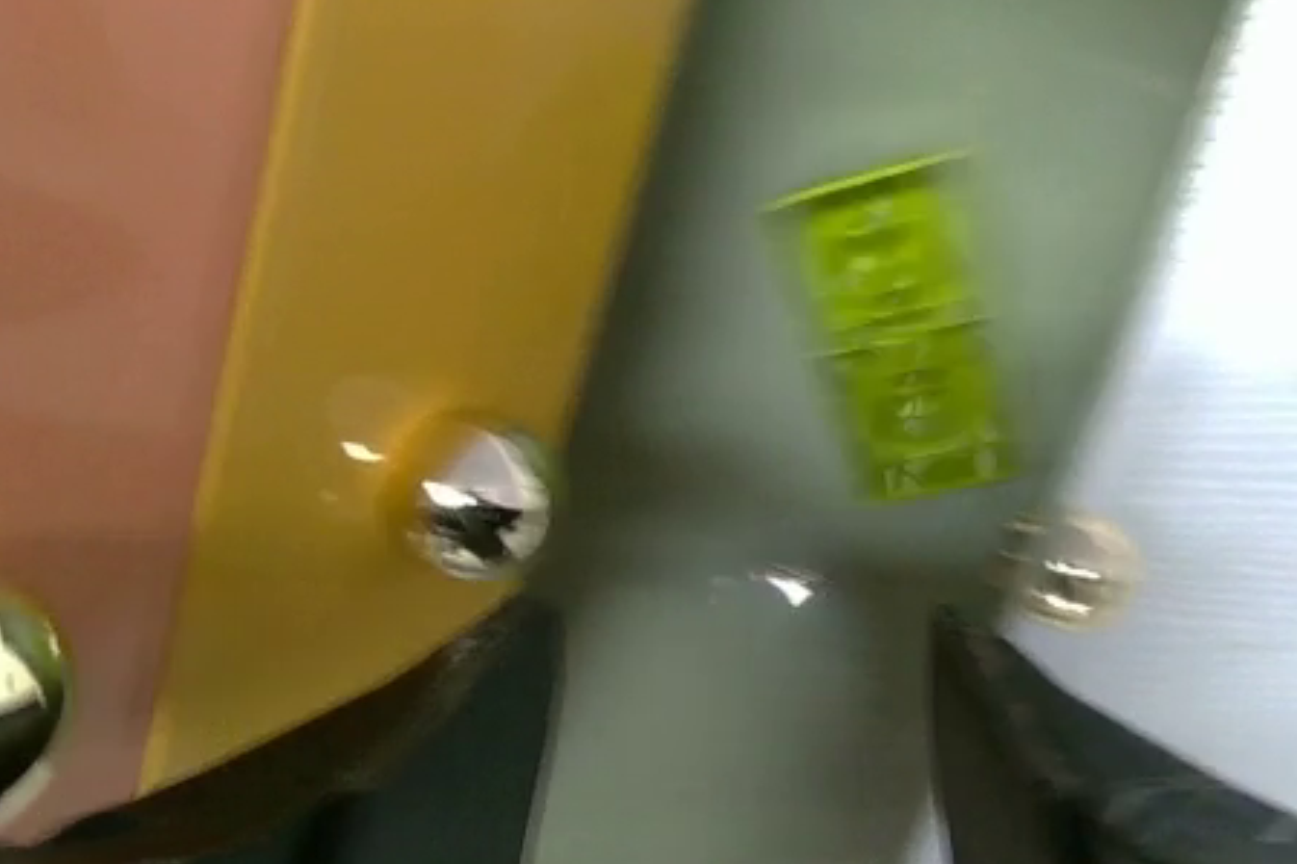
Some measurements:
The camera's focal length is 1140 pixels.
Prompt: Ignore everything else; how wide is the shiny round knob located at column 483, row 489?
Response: about 1.7 cm

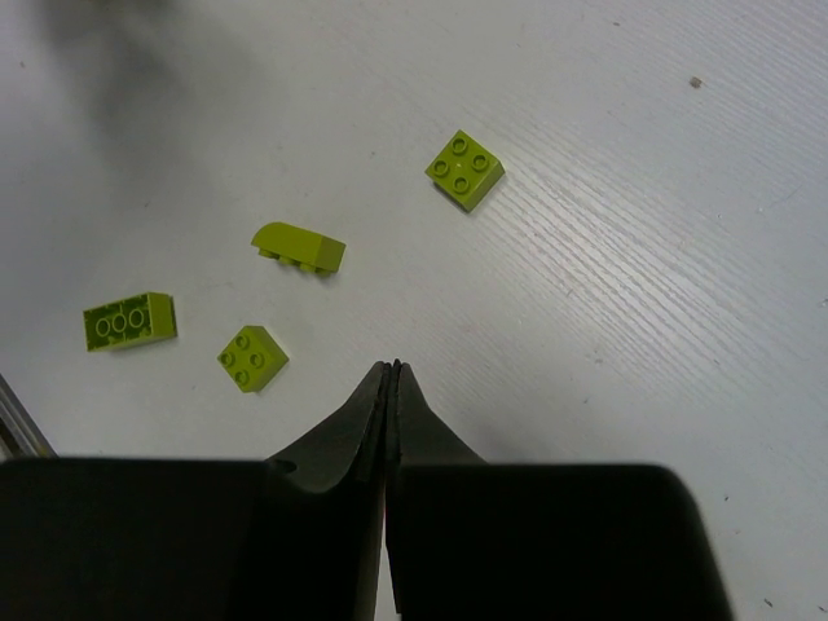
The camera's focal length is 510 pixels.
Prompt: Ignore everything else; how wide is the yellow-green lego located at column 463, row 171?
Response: about 3.5 cm

